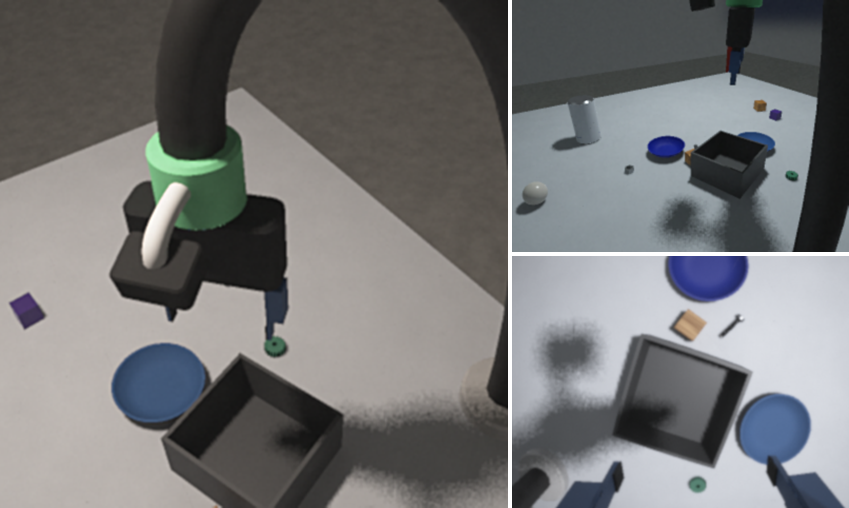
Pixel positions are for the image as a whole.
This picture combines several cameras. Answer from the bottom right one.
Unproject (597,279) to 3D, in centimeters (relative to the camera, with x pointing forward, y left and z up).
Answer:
(31.5, 11.1, 13.8)

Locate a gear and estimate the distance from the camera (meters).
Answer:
(698, 484), 0.354 meters

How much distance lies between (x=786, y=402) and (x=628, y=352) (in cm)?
21.7

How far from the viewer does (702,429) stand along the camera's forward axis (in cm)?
33.7

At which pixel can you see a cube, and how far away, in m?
(690,325), 0.293 m

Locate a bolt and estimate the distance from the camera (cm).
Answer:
(732, 325), 31.0 cm

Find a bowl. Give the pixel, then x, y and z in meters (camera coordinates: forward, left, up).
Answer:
[775,428], at (0.332, -0.130, -0.062)

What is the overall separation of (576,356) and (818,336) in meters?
0.330

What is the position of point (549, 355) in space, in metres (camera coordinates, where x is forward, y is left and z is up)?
(0.334, 0.185, 0.040)

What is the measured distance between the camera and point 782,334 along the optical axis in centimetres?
31.6

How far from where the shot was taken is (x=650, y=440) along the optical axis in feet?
0.969

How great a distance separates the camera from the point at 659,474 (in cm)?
35.4

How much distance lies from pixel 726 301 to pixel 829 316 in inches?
5.77

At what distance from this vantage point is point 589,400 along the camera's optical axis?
1.119ft

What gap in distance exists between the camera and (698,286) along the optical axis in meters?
0.307

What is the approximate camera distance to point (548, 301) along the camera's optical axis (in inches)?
12.67

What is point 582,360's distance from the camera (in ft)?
1.092

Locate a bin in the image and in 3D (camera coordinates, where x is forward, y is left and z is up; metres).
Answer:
[681, 401], at (0.333, -0.001, -0.025)
